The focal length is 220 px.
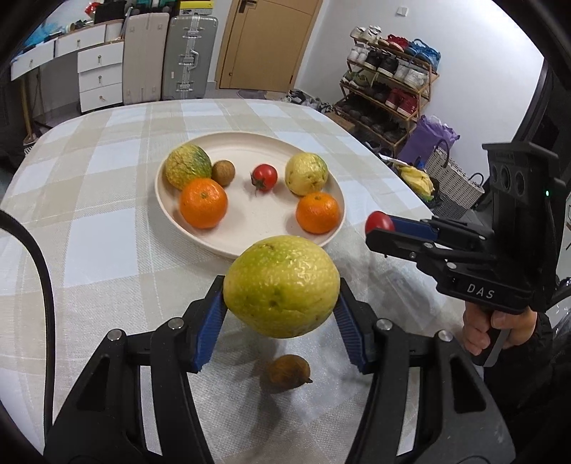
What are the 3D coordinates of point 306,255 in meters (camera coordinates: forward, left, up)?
(0.099, -0.012, -0.014)

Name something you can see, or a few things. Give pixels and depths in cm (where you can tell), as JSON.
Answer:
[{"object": "stemmed tomato", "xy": [264, 177], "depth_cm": 27.5}, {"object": "small brown round fruit", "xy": [223, 173], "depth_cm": 25.9}, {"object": "tablecloth", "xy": [89, 232]}, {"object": "yellow bumpy fruit", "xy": [306, 174], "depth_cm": 27.1}, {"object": "yellow-green fruit", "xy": [281, 285], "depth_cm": 8.9}]

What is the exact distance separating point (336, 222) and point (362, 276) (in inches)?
2.80

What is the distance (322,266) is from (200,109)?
50.4cm

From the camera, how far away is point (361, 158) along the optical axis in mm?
484

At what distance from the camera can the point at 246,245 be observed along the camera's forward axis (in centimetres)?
22.8

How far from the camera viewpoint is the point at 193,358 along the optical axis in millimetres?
61

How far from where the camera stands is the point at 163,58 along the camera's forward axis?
113.9cm

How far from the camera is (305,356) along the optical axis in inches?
6.51

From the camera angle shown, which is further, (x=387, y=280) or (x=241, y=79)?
(x=241, y=79)

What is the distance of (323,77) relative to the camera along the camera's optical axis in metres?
2.330

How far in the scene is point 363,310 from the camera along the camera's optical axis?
85 millimetres

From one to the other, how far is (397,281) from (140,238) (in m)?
0.313

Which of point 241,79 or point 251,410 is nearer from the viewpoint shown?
point 251,410

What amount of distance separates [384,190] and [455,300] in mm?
259

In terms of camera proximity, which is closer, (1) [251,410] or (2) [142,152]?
(1) [251,410]

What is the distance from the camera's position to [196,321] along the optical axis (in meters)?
0.077

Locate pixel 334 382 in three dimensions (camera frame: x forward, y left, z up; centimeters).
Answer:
(15.1, -4.7, -13.8)
